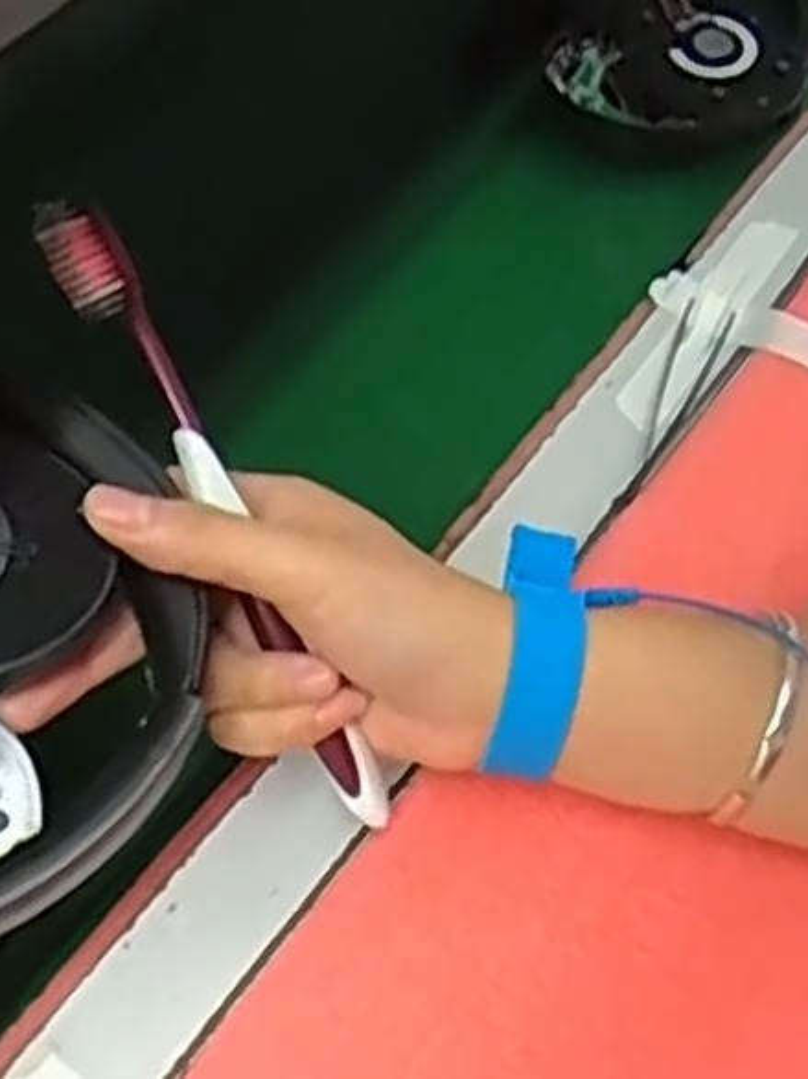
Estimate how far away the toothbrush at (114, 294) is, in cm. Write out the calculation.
Opposite edges: (58, 201), (373, 829)
Physical span across the view ≈ 18.6 cm
Span in the image = √((373 − 58)² + (829 − 201)²) = 703 px
Focal length ≈ 1350 px
Depth = focal length × physical span ÷ span in the image = 1350 × 18.6 ÷ 703 = 35.7 cm
